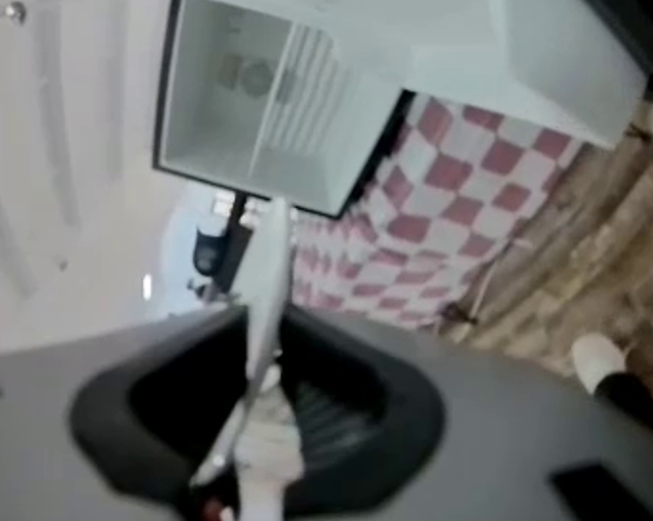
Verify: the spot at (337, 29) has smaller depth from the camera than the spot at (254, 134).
Yes.
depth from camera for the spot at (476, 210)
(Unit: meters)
About 0.557 m from the camera.
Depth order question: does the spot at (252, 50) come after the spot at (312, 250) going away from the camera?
No.
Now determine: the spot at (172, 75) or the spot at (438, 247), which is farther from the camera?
The spot at (438, 247), by depth.
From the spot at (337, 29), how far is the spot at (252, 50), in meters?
About 0.328 m, straight-line.
